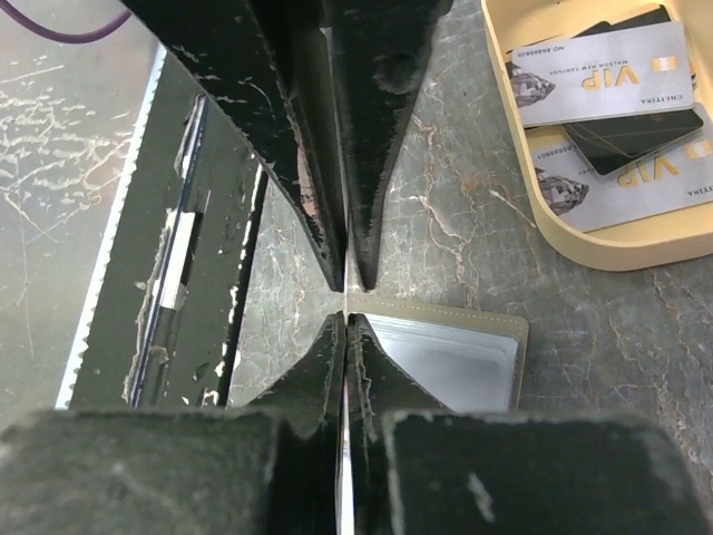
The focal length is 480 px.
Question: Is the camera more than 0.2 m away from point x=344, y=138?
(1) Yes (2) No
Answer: (2) No

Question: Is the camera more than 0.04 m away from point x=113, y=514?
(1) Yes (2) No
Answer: (2) No

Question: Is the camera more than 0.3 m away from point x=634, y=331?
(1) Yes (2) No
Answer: (2) No

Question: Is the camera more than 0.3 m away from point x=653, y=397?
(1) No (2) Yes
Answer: (1) No

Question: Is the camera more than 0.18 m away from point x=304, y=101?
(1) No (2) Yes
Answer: (1) No

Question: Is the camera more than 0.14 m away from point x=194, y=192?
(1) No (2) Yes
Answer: (2) Yes

